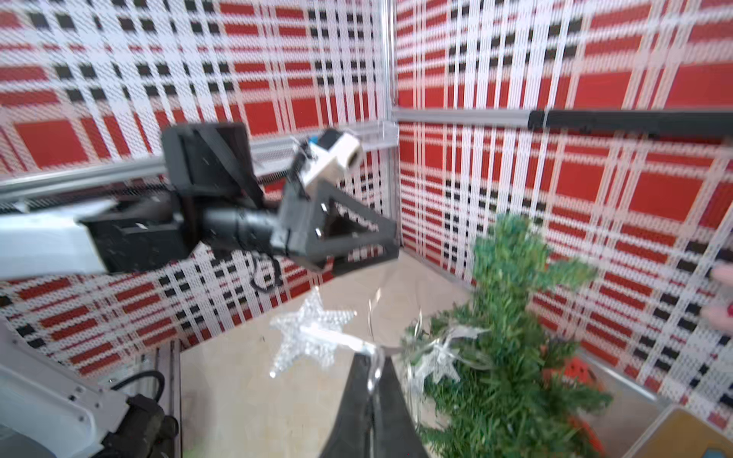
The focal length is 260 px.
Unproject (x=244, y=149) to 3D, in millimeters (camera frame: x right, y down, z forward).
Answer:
(-120, -68, 247)

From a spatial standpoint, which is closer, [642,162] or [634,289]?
[642,162]

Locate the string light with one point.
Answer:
(311, 342)

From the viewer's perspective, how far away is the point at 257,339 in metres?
0.652

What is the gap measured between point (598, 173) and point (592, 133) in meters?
0.070

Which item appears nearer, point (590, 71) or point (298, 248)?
point (298, 248)

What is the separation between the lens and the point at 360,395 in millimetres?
73

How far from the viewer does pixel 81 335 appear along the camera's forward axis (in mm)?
553

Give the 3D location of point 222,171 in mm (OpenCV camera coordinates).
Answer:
(-139, -47, 243)

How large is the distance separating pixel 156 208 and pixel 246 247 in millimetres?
85

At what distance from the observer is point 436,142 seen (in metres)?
0.746

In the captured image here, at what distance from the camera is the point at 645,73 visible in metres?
0.385

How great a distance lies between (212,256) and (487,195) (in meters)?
0.731

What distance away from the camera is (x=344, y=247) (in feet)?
0.727

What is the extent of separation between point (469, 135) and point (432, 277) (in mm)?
409

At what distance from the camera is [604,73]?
42.0 centimetres

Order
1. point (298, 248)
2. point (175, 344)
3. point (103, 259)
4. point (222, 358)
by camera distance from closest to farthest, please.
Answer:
point (298, 248) < point (103, 259) < point (222, 358) < point (175, 344)

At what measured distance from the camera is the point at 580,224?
0.526 metres
